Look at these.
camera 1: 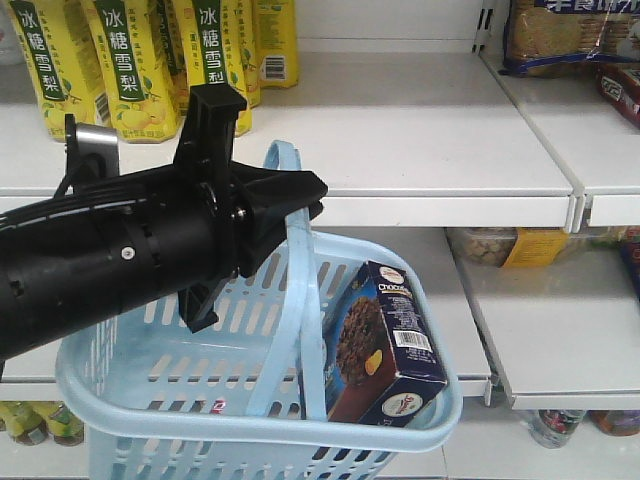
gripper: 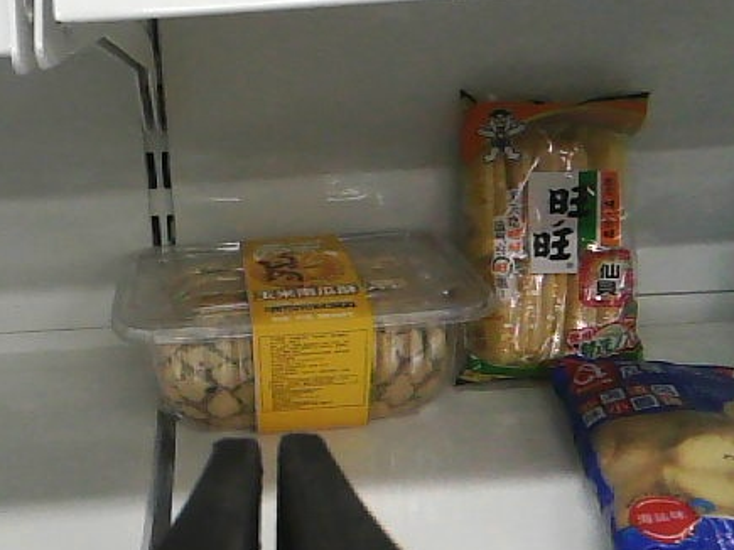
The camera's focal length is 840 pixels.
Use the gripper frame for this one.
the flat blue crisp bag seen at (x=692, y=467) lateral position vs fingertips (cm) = 22.1 right
